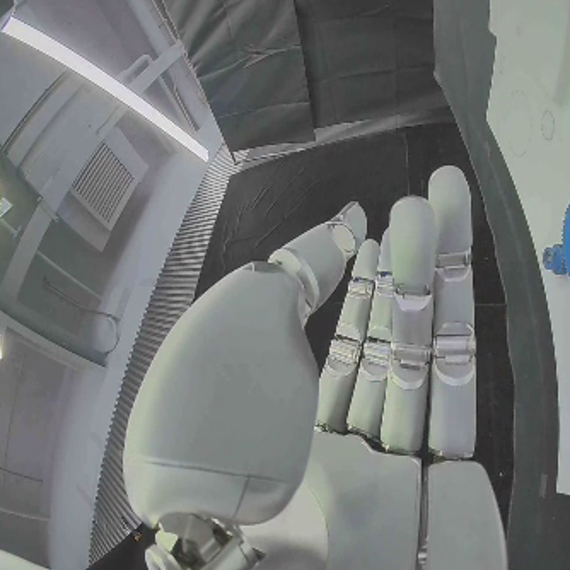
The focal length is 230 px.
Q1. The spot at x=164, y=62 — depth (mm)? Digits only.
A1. 1587

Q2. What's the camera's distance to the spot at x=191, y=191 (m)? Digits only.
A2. 1.664

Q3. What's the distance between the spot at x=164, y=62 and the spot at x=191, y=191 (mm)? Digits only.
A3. 1093

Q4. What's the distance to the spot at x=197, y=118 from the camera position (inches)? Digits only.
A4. 88.5

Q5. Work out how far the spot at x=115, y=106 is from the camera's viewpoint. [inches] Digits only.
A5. 46.1

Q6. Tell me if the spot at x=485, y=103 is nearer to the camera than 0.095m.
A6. no

